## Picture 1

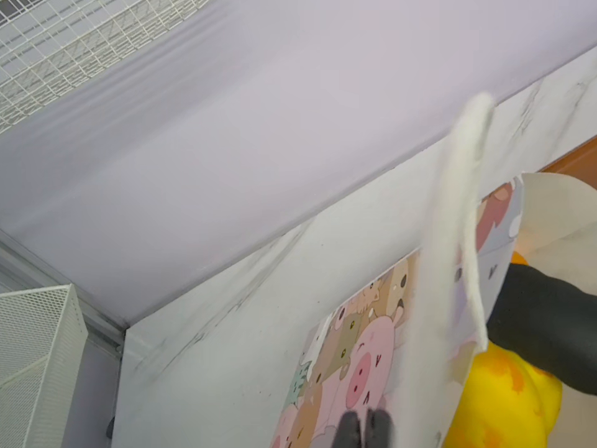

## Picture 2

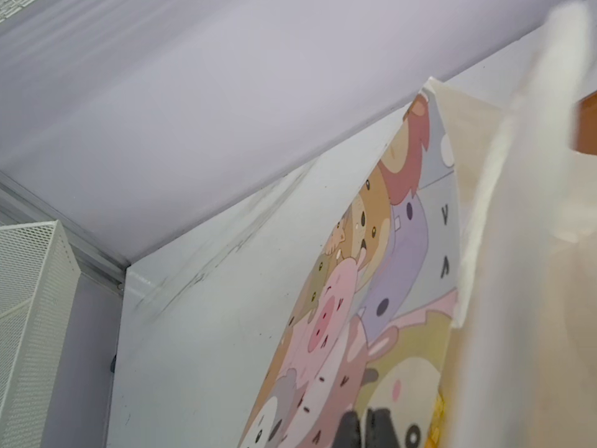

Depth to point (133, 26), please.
47.0 centimeters
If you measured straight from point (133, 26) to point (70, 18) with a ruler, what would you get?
5.6 centimeters
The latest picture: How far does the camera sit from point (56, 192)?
59.1 centimeters
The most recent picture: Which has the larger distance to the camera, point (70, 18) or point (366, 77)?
point (366, 77)
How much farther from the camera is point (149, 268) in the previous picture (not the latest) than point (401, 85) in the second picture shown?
10.0 centimeters
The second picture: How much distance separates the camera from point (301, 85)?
53.4 centimeters
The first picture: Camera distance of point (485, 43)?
53.2 centimeters
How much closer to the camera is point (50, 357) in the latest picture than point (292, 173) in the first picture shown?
24.0 centimeters
